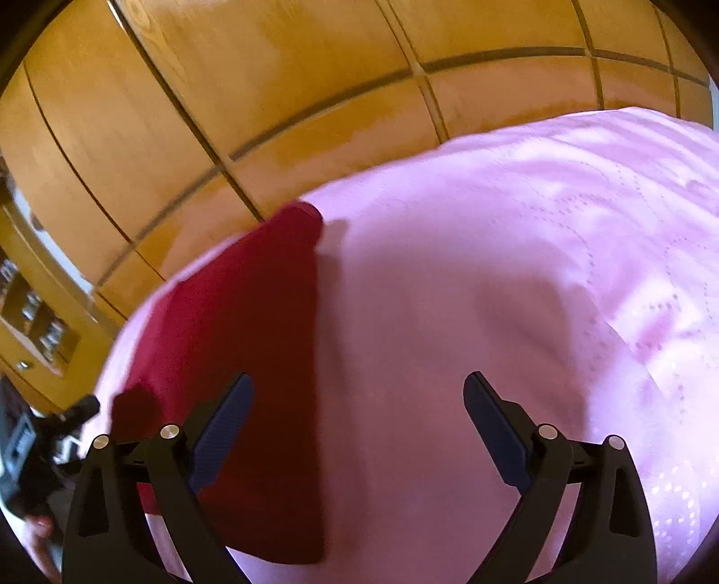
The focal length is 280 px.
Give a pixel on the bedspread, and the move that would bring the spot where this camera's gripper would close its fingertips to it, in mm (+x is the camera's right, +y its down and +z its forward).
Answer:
(517, 247), offset (124, -78, 61)

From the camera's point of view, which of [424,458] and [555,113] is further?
[555,113]

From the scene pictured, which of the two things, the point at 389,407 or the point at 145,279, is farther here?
the point at 145,279

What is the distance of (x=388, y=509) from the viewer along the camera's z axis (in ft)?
0.379

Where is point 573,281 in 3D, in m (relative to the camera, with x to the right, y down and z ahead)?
(0.146, -0.013, 0.147)

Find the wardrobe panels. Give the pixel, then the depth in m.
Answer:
[270, 90], 0.346 m

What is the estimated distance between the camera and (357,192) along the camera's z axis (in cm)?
36.7

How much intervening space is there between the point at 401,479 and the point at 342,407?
0.204 ft

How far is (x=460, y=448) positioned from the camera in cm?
12.3

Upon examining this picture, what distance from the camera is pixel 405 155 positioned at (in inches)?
17.52

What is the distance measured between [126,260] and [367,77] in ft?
2.523

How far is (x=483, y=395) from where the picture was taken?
0.302ft

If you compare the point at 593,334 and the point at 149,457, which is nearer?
the point at 149,457

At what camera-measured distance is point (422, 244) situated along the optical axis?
0.769 feet

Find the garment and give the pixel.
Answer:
(243,342)

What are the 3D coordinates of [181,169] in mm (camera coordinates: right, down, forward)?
(-362, -267, 432)

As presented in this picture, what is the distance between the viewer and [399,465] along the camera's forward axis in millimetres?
130

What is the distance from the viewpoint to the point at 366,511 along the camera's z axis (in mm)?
119

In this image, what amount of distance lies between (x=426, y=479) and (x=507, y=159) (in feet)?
1.145

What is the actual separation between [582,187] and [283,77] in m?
0.452
